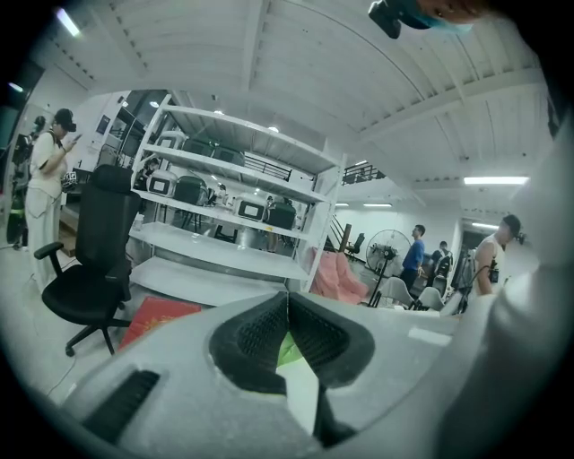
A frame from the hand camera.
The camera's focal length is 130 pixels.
At what distance from the camera does pixel column 377, row 123 appear, in feet? Use a full sentence. Answer: The distance from the camera to pixel column 377, row 123 comes out to 5.1 ft.
At what distance from the camera does pixel column 343, row 238 appear, in feet? Use a full sentence. Answer: The distance from the camera to pixel column 343, row 238 comes out to 15.4 ft.
At what distance from the camera does pixel column 260, row 203 appear, in feet? Use a full sentence. Answer: The distance from the camera to pixel column 260, row 203 comes out to 4.2 ft.
At what distance from the camera does pixel column 337, row 141 appear, in feet? Use a full sentence. Answer: The distance from the camera to pixel column 337, row 141 comes out to 6.5 ft.
At what distance from the camera does pixel column 394, row 118 appear, in feet? Use a full sentence. Answer: The distance from the camera to pixel column 394, row 118 comes out to 4.1 ft.
